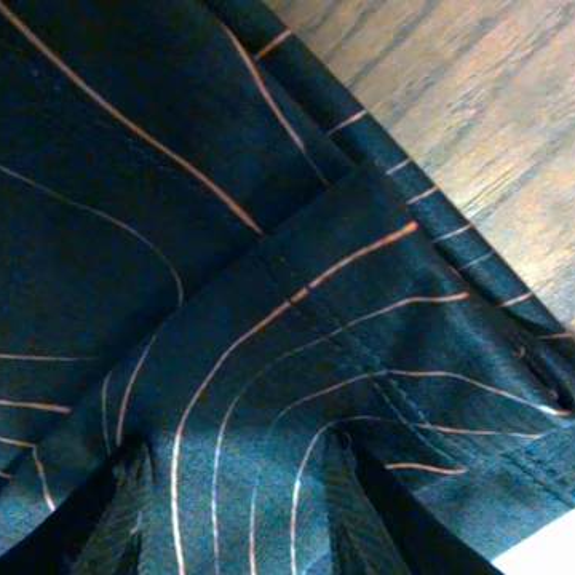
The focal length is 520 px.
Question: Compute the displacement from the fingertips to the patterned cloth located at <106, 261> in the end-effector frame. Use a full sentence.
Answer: To land the fingertips on the patterned cloth located at <106, 261>, translate the gripper 2.2 cm left, 3.8 cm up and 0.9 cm forward.

